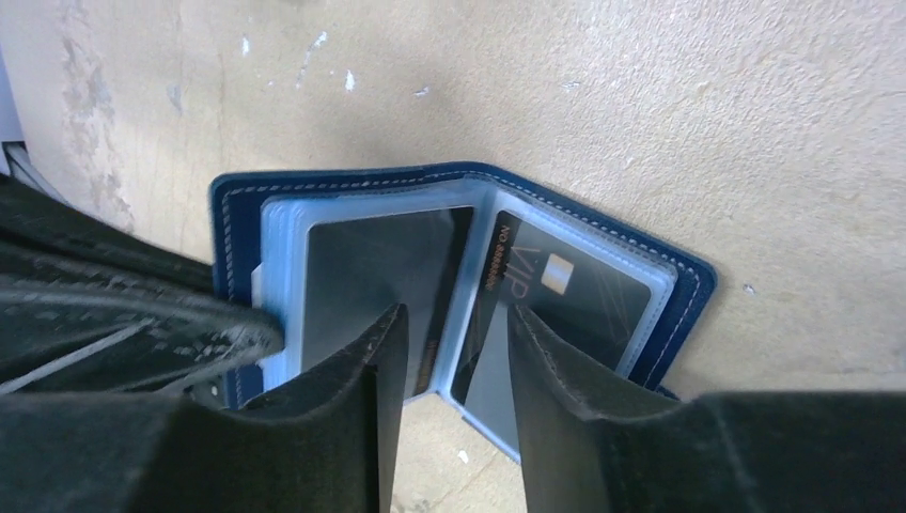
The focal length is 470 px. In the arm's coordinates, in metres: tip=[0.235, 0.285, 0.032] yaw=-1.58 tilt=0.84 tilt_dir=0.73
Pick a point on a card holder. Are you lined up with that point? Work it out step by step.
Card holder: pixel (350, 250)
Spot straight below the gripper: (481, 298)
Error right in the image ≈ -0.013 m
Error up in the image ≈ 0.026 m
Image right, in the arm's axes = (cos(yaw), sin(yaw)) = (cos(-1.58), sin(-1.58)) = (-0.009, -1.000)
Image up, in the arm's axes = (-sin(yaw), cos(yaw)) = (1.000, -0.009)
Move = error right * image right + error up * image up = -0.013 * (-0.009, -1.000) + 0.026 * (1.000, -0.009) = (0.026, 0.013) m
Target = tip + move = (0.235, 0.285) + (0.026, 0.013) = (0.261, 0.298) m
Length of the move = sqrt(0.026^2 + 0.013^2) = 0.029 m
Lined up (within 0.02 m)? 0.029 >= 0.02, so no
